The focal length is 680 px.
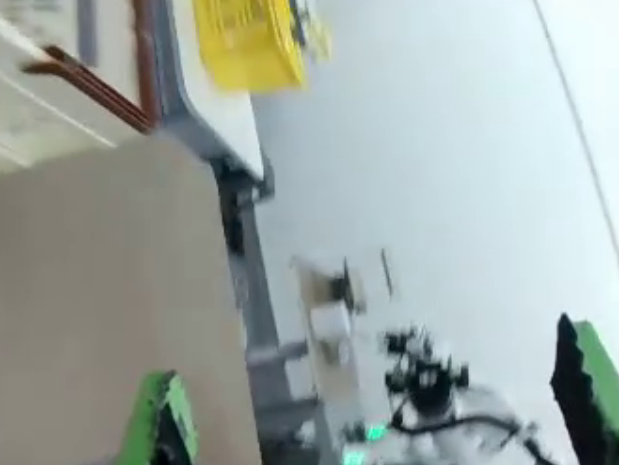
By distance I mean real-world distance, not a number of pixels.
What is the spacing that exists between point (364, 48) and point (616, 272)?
86.65 inches

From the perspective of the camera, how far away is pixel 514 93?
4.126 meters

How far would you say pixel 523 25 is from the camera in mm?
4133

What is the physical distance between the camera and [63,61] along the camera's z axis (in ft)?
1.304

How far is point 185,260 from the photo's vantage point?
110.7 centimetres

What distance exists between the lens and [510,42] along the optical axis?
13.629 feet

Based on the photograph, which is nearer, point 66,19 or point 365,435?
point 66,19

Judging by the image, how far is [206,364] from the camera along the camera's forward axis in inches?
43.25

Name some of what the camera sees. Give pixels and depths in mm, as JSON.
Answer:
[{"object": "Shopping basket", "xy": [245, 17], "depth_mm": 1475}]

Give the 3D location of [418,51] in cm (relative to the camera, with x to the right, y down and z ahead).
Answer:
(71.7, -118.3, 433.6)

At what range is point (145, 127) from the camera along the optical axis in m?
0.511

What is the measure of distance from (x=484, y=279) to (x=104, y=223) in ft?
11.618

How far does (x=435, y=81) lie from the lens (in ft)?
14.071

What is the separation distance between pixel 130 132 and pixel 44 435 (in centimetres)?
31.5

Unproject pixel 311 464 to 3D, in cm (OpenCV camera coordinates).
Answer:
(0.2, 102.3, 290.0)

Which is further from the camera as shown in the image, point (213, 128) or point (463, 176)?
point (463, 176)

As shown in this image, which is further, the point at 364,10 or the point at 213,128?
the point at 364,10

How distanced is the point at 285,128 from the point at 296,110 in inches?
5.90
